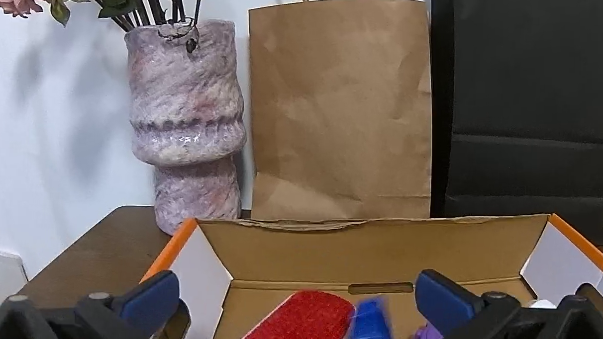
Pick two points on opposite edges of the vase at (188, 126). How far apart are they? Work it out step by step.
True size ≈ 12.2 cm
Edges: (133, 132), (243, 122)
Apparent size = √((243 − 133)² + (132 − 122)²) = 110 px
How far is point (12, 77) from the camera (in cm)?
49.6
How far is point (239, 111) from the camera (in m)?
0.403
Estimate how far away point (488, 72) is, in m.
0.317
